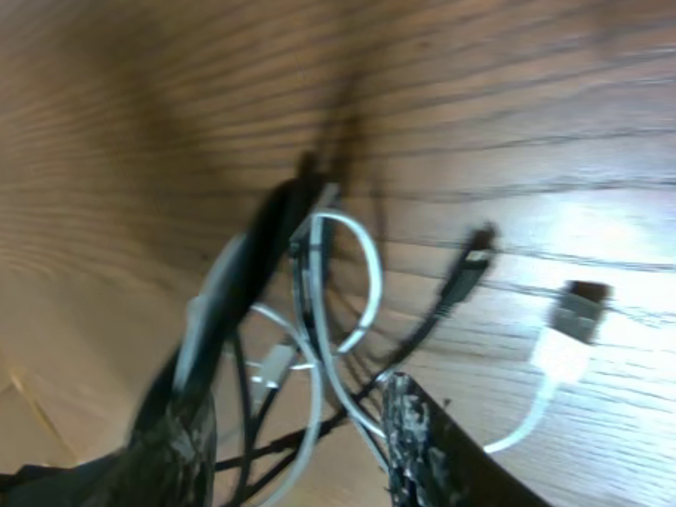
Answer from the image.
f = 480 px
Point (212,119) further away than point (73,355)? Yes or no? no
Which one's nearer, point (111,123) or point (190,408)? point (190,408)
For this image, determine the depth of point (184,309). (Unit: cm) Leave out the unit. 30.9
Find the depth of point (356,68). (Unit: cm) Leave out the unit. 15.7
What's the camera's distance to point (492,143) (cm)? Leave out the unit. 14.7
